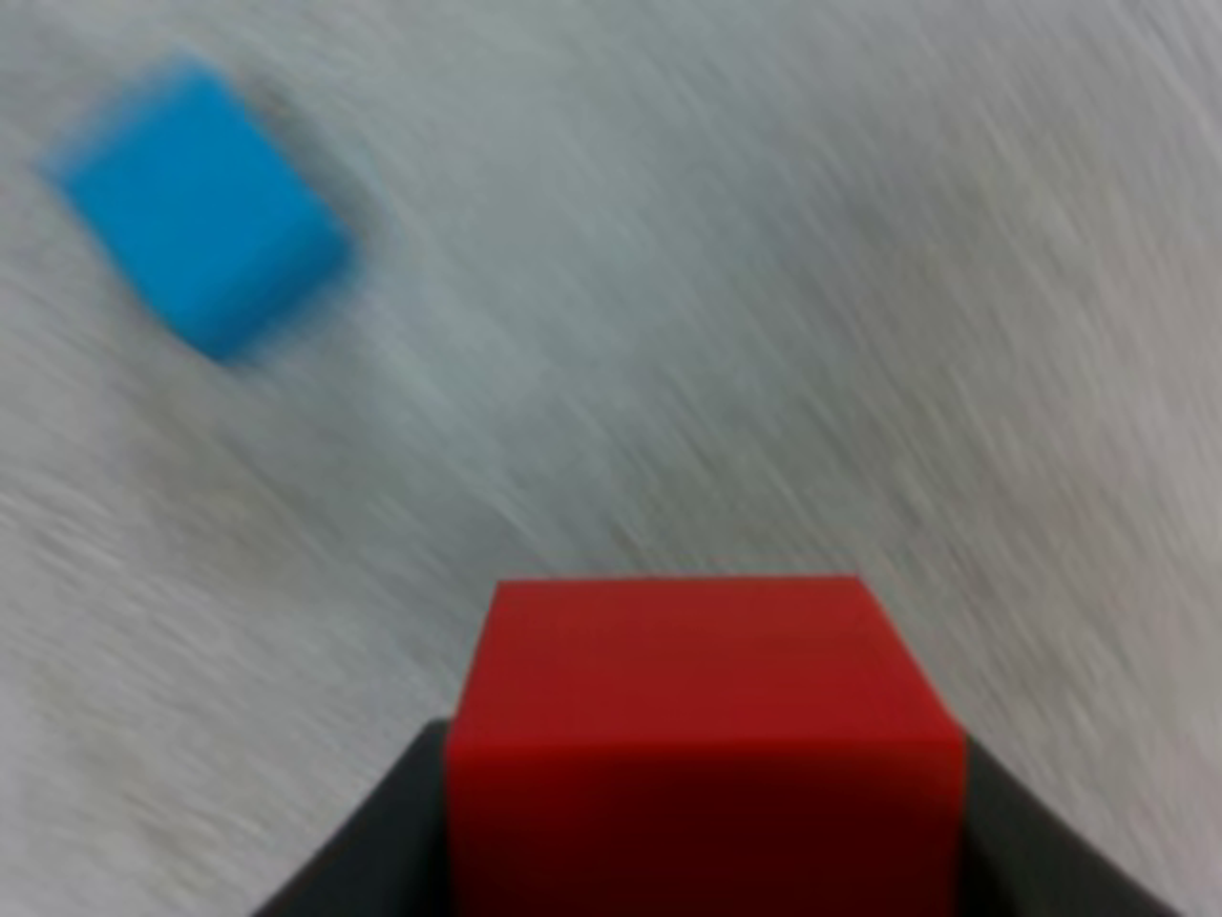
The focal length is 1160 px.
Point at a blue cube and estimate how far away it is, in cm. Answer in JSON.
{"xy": [201, 201], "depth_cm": 22.3}
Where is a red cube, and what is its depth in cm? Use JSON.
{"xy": [705, 734], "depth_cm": 9.4}
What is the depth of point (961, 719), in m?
0.278
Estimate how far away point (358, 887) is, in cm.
8.0
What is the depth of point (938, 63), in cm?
26.6
